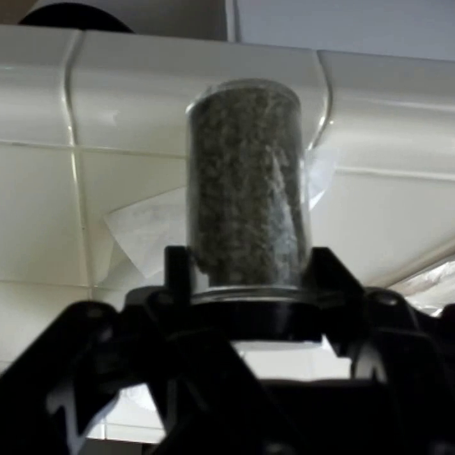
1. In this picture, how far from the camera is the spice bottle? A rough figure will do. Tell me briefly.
Estimated at 139 millimeters.
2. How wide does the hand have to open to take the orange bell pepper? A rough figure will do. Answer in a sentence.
I'd need a view that shows the orange bell pepper, and this one doesn't.
